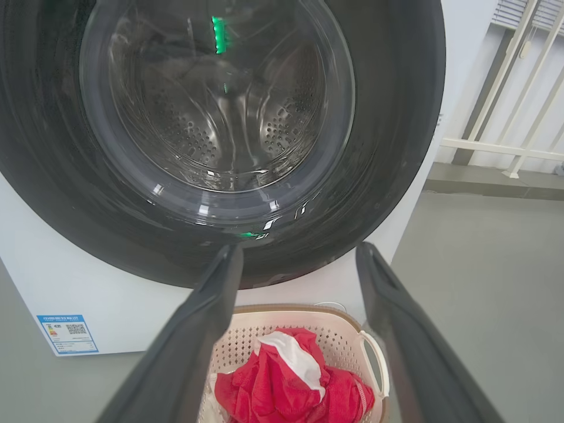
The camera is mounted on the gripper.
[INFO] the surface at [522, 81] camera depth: 1.267 metres
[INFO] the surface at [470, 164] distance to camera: 1.519 metres
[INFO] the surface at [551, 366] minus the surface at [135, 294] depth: 0.183 metres
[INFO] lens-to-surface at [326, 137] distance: 0.393 metres
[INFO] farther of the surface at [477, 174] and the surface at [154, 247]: the surface at [477, 174]
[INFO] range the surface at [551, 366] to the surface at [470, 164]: 1.138 metres
